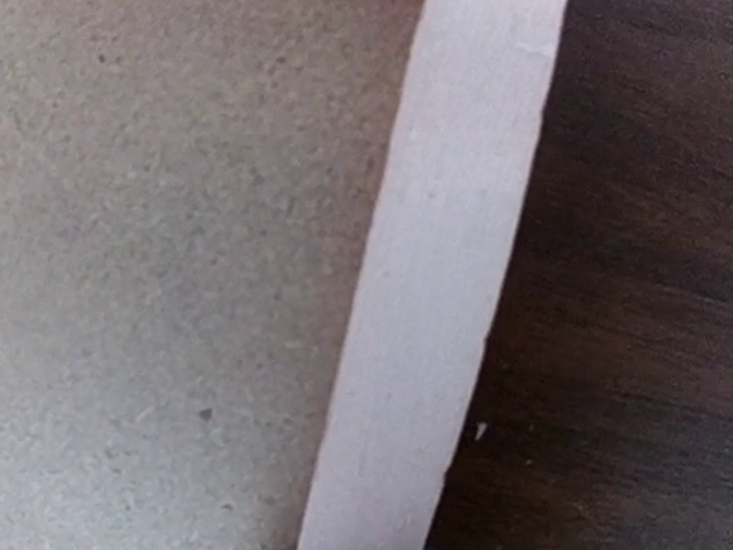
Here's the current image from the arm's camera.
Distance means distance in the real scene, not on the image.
### how far point (292,410) from point (632,244)
Around 2.3 inches.

### What's the z-distance of point (660,508) from the camera?
Around 3.5 inches.

### Point (233,275): less than 8 inches from camera? Yes or no?
Yes.

### Depth reading at point (292,410)?
Around 3.8 inches.

